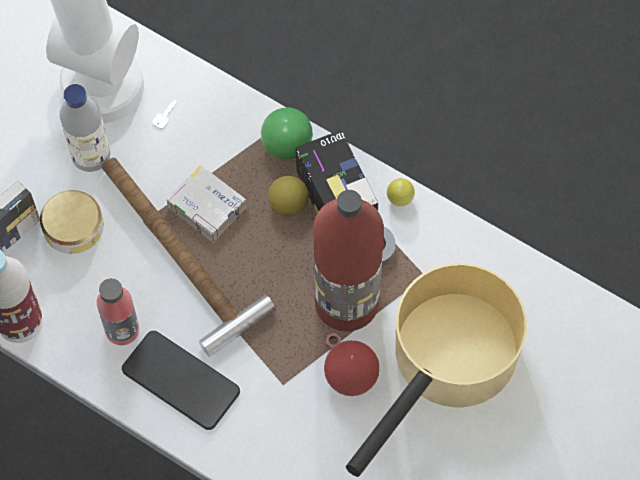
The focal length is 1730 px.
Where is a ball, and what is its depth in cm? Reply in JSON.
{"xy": [288, 196], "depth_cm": 236.0}
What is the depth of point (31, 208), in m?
2.361
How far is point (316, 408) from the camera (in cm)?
228.9
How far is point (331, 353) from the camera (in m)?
2.263
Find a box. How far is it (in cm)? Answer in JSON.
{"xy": [206, 203], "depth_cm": 238.4}
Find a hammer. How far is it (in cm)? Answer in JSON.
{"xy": [191, 267], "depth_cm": 234.7}
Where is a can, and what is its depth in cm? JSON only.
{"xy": [71, 221], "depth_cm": 236.8}
